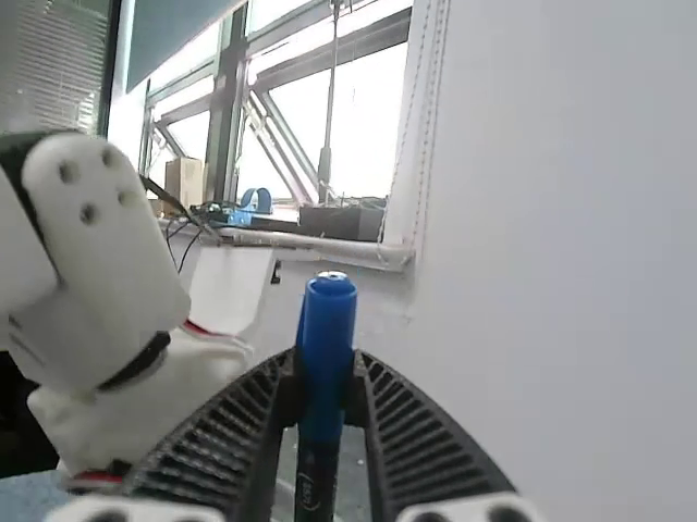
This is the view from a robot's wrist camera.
Looking at the blue cylindrical plastic marker pen at (327, 327) and the spot at pixel (426, 474), what sits nearer the lens is the spot at pixel (426, 474).
From the spot at pixel (426, 474) to the spot at pixel (598, 191) it is 18 in.
The spot at pixel (622, 333) appears at a camera distance of 17 in.
The distance of the blue cylindrical plastic marker pen at (327, 327) from the spot at pixel (622, 333) is about 16 in.
From the viewpoint of this photo, the spot at pixel (258, 166) is 66 in away.
In camera coordinates, the spot at pixel (675, 79) has a depth of 17 in.
Relative to the camera, the spot at pixel (598, 191) sits at a depth of 18 in.
